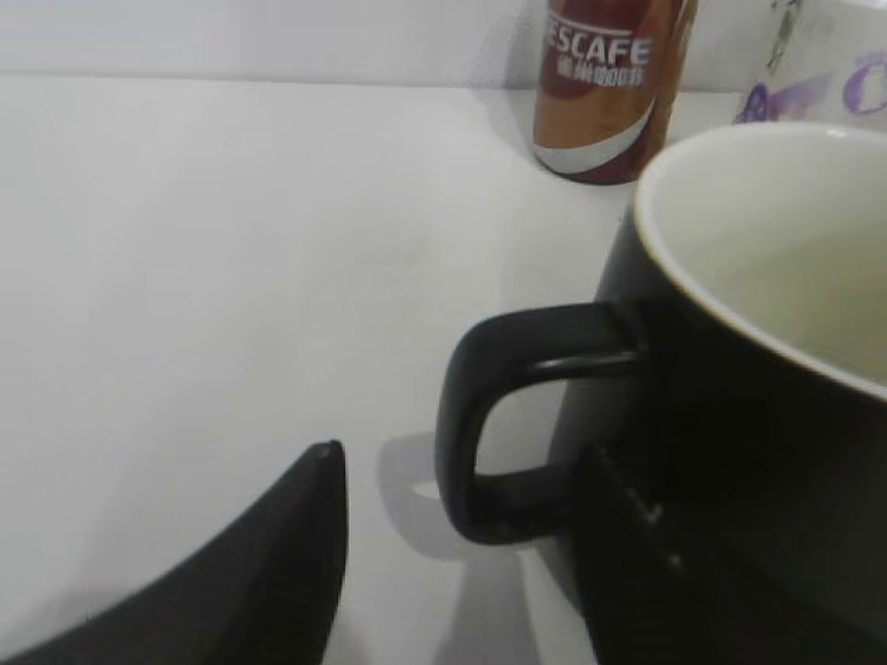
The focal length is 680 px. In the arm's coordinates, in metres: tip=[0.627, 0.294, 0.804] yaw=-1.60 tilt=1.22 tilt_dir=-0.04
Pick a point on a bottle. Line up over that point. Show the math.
Bottle: at (614, 51)
Where the gripper would land: (459, 510)
Offset right in the image ≈ 0.059 m
Offset up in the image ≈ 0.187 m
Image right, in the arm's axes = (cos(yaw), sin(yaw)) = (cos(-1.60), sin(-1.60)) = (-0.029, -1.000)
Image up, in the arm's axes = (-sin(yaw), cos(yaw)) = (1.000, -0.029)
Move = offset right × image right + offset up × image up = 0.059 × (-0.029, -1.000) + 0.187 × (1.000, -0.029) = (0.185, -0.064) m
Target = tip + move = (0.627, 0.294) + (0.185, -0.064) = (0.812, 0.230) m
Distance to move = √(0.185² + (-0.064)²) = 0.196 m
Lined up before moving (within 0.02 m)? 0.196 ≥ 0.02, so no
